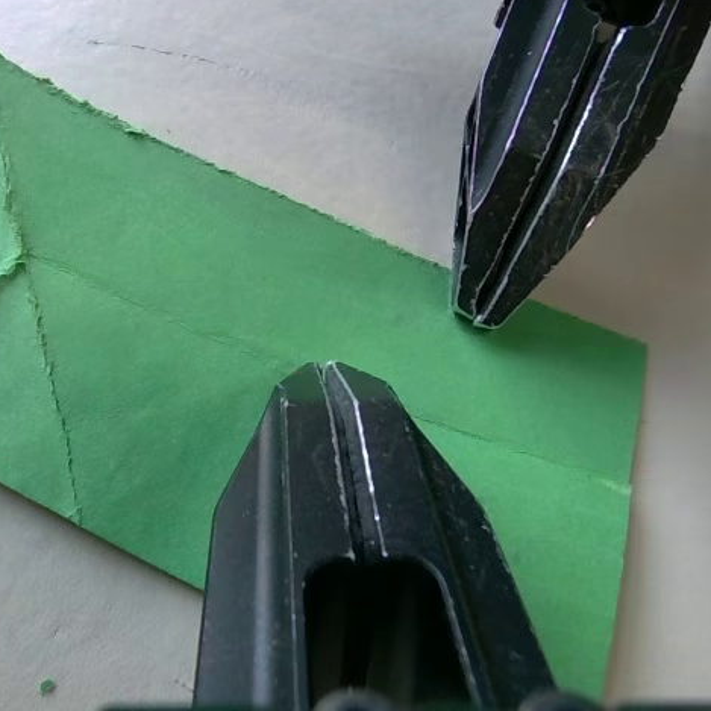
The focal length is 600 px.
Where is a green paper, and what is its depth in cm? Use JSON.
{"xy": [70, 302], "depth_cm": 9.8}
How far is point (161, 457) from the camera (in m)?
0.090
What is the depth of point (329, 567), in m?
0.057
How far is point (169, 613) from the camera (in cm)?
8.5
